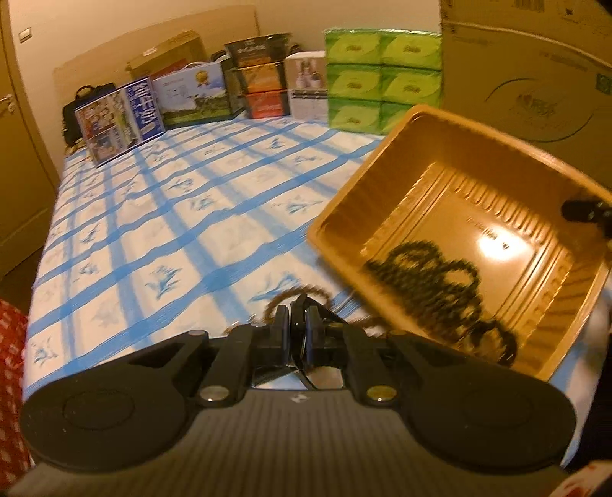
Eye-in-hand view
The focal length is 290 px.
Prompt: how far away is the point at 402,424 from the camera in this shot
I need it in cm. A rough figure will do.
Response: 5 cm

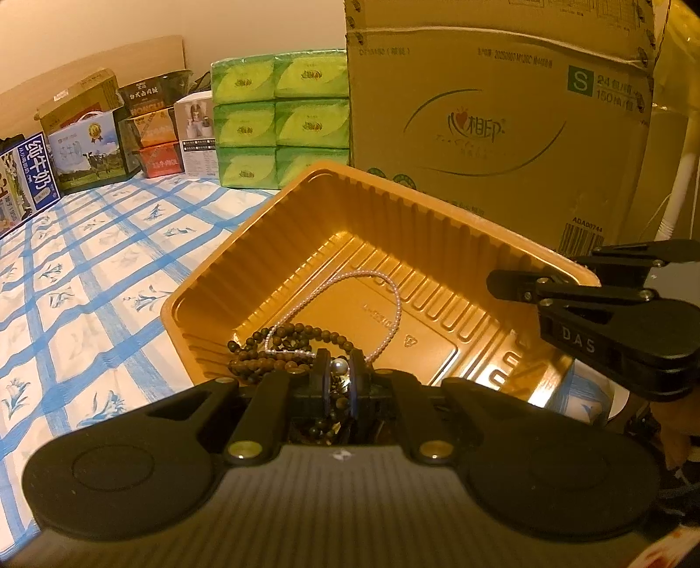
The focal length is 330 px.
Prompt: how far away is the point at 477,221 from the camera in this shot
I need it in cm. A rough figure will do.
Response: 20 cm

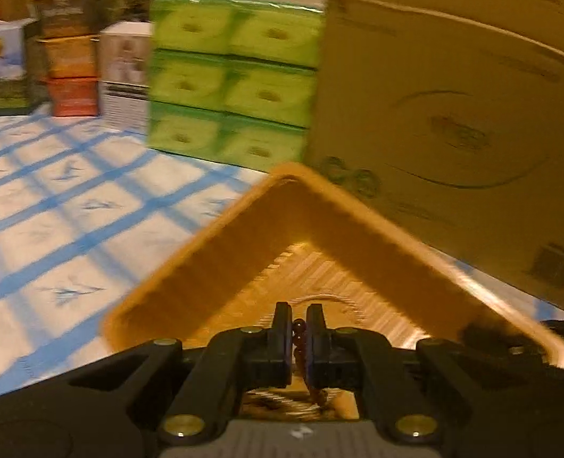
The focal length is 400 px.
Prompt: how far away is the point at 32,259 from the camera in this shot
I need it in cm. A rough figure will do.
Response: 39 cm

